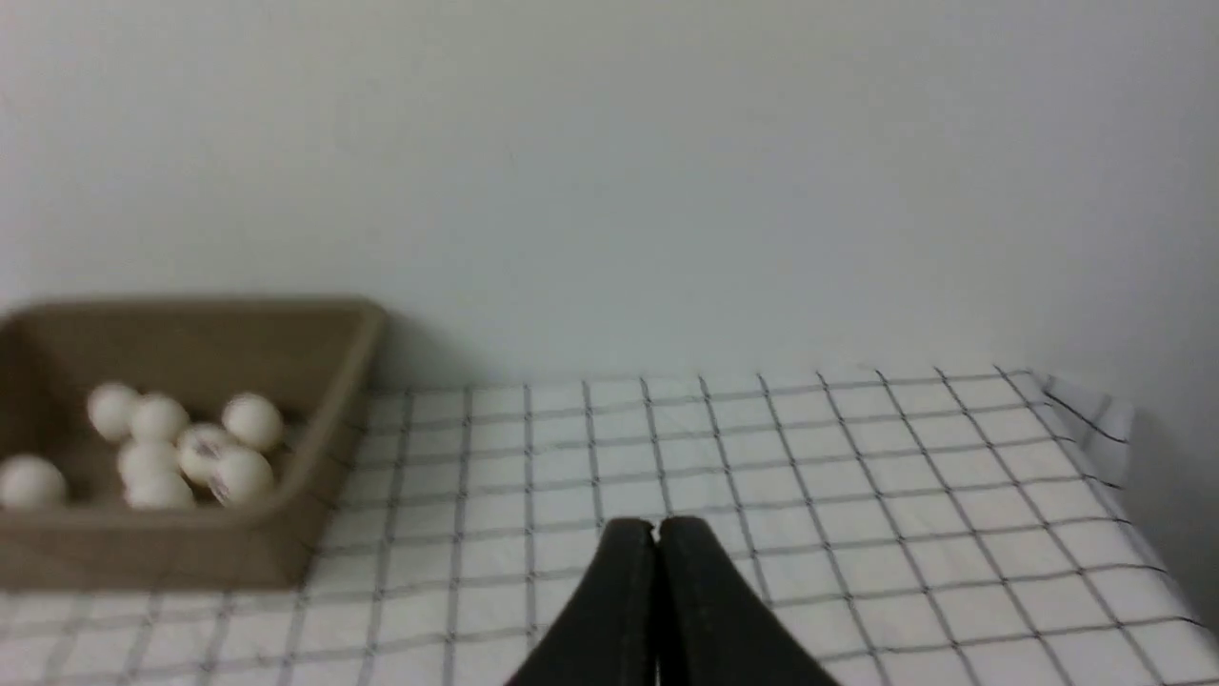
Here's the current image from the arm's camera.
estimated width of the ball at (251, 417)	4.6 cm
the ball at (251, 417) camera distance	62.8 cm
